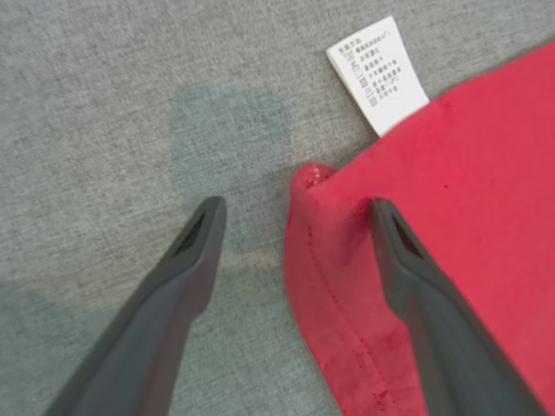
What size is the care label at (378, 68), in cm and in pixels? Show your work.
Actual span: about 3.3 cm
Endpoints: (357, 31), (406, 117)
Apparent span = sqrt((406 - 357)^2 + (117 - 31)^2) = 99 px
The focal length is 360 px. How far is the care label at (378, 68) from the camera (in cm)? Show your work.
Depth = focal length * actual span / apparent span = 360 * 3.3 / 99 = 12.0 cm
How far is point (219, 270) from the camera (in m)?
0.115
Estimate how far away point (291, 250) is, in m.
0.117
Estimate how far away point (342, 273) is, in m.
0.120
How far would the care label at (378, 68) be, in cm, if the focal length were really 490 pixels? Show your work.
Depth = focal length * actual span / apparent span = 490 * 3.3 / 99 = 16.3 cm
